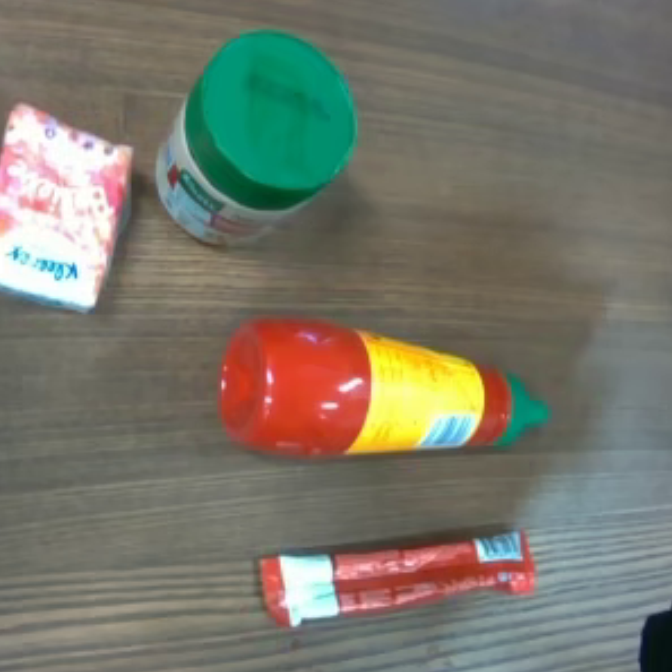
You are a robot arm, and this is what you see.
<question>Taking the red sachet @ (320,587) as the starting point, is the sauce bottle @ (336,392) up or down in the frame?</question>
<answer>up</answer>
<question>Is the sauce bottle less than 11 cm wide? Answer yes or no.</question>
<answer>yes</answer>
